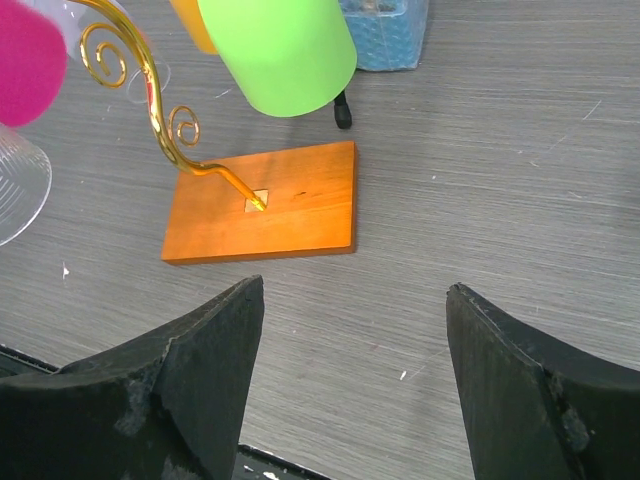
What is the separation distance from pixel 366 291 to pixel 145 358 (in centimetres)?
33.3

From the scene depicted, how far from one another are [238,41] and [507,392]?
0.222 m

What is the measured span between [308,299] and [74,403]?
371mm

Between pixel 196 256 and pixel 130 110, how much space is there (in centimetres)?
28.9

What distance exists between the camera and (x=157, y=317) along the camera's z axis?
0.476m

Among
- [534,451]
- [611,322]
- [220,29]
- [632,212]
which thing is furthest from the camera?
[632,212]

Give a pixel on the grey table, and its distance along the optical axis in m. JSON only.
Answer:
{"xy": [533, 150], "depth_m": 0.404}

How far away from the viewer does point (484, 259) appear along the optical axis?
14.97 inches

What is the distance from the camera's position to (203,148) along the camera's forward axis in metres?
0.550

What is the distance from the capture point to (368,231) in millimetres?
430

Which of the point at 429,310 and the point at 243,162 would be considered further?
the point at 243,162

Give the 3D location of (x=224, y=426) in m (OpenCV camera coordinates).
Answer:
(-0.024, 0.048, 0.113)

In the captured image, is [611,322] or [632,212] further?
[632,212]

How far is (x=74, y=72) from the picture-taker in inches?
27.87

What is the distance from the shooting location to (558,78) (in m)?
0.424

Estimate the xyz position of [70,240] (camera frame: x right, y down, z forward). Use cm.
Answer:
(-30.8, 0.1, 56.5)

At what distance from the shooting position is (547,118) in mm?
411

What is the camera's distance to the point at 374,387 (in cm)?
37.1
